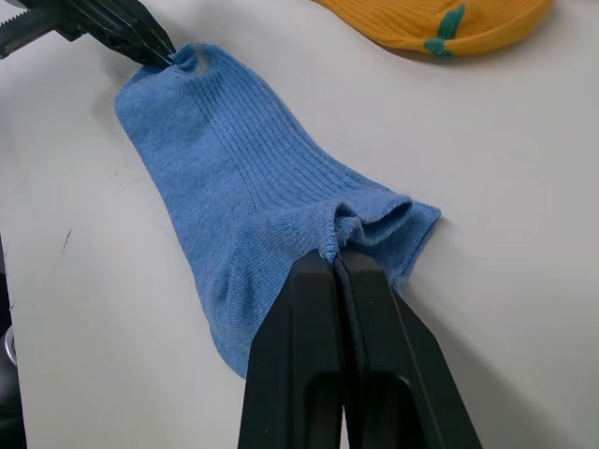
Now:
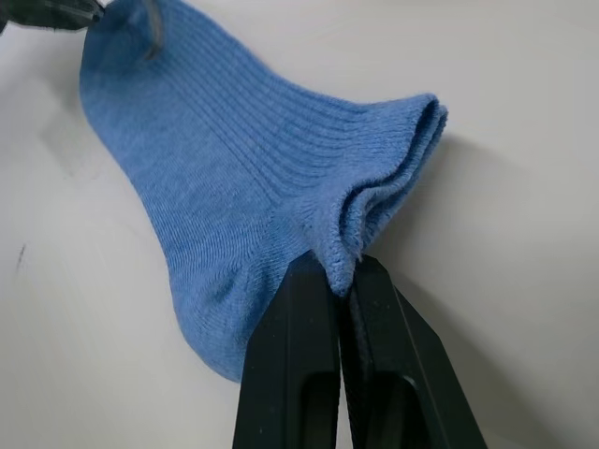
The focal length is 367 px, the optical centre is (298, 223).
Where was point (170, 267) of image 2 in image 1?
[199, 281]
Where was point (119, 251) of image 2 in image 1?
[154, 258]
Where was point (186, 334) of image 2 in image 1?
[210, 338]
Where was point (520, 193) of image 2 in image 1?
[479, 269]
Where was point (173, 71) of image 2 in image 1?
[210, 107]
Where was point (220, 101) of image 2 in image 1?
[253, 142]
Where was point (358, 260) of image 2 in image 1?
on the gripper
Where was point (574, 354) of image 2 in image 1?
[493, 395]
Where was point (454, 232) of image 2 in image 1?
[425, 291]
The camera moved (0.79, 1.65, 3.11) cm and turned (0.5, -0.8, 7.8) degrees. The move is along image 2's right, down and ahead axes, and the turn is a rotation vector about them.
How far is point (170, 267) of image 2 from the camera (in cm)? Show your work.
In image 1: (199, 281)
Lens distortion: small
Without the rotation = (199, 281) rotated by (-0.5, 0.8, -7.8) degrees = (213, 297)
Shift in x = 213 − 170 = 43 px
Pixels from centre = 213 − 298 = -85 px
Depth = (focal length × move right − pixels from centre × move ahead) ÷ shift = (367 × 0.79 − (-85) × 3.11) ÷ 43 = (289.93 − (-264.35)) ÷ 43 = 554.28 ÷ 43 = 12.9 cm
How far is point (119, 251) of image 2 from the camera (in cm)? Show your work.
In image 1: (154, 258)
Lens distortion: small
Without the rotation = (154, 258) rotated by (-0.5, 0.8, -7.8) degrees = (166, 280)
Shift in x = 166 − 119 = 47 px
Pixels from centre = 166 − 298 = -132 px
Depth = (focal length × move right − pixels from centre × move ahead) ÷ shift = (367 × 0.79 − (-132) × 3.11) ÷ 47 = (289.93 − (-410.52)) ÷ 47 = 700.45 ÷ 47 = 14.9 cm
